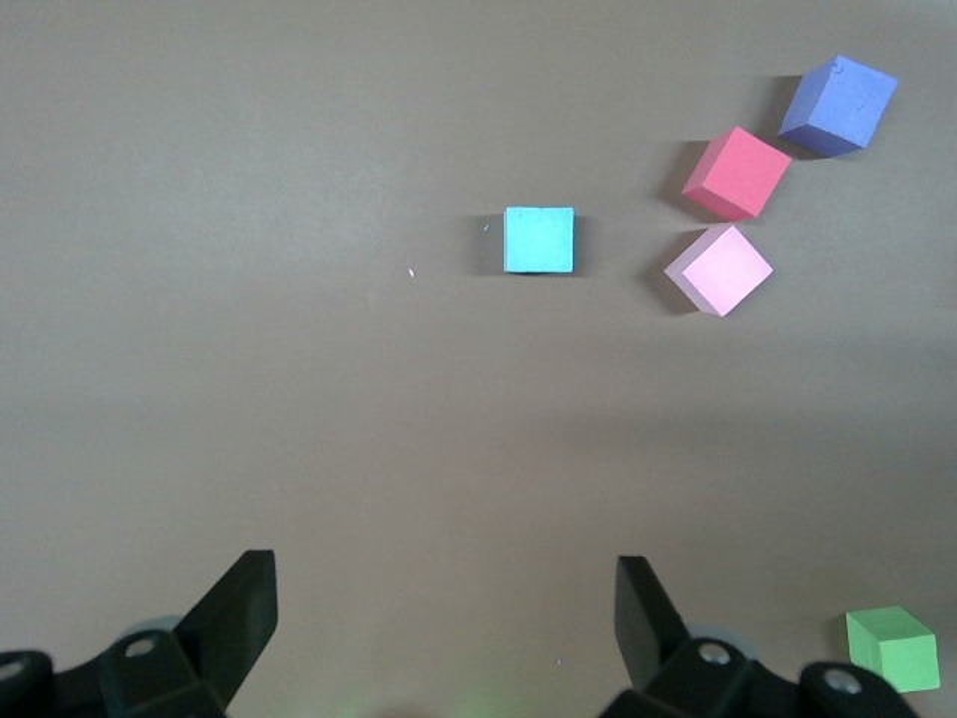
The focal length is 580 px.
The light blue block at (540, 232) lies to the gripper's right.
The tool-frame vertical offset from the gripper line to the light blue block at (540, 232) comes out to 15cm up.
